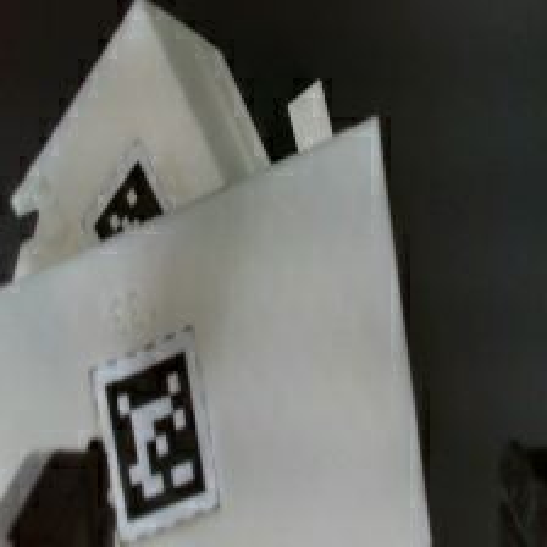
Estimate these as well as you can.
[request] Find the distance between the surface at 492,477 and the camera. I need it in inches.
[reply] 10.8
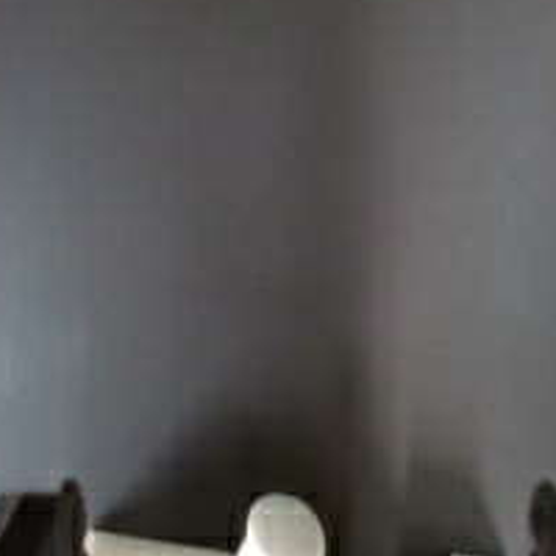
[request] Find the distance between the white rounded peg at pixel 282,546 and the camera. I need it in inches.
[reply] 4.4
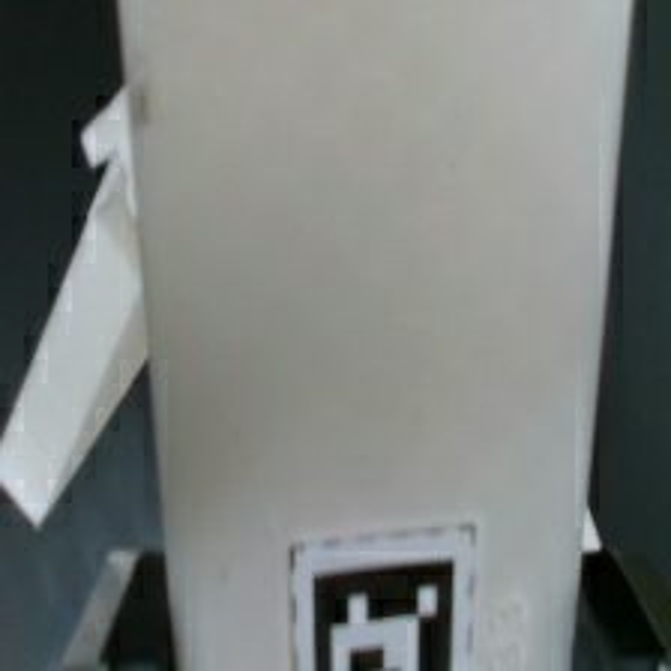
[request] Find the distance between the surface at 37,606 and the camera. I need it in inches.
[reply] 10.5
